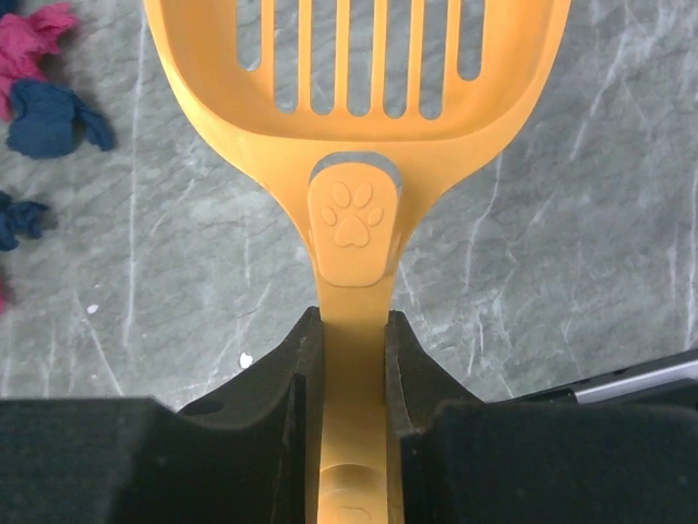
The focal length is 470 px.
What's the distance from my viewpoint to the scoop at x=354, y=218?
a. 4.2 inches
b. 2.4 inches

a

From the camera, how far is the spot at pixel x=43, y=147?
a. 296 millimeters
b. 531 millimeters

a

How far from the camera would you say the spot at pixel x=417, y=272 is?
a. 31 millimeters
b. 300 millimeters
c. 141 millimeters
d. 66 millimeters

b

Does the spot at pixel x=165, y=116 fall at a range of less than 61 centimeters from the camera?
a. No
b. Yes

b

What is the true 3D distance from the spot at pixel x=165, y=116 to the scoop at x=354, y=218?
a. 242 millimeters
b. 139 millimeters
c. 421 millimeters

a

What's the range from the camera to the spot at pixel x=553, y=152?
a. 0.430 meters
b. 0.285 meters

b

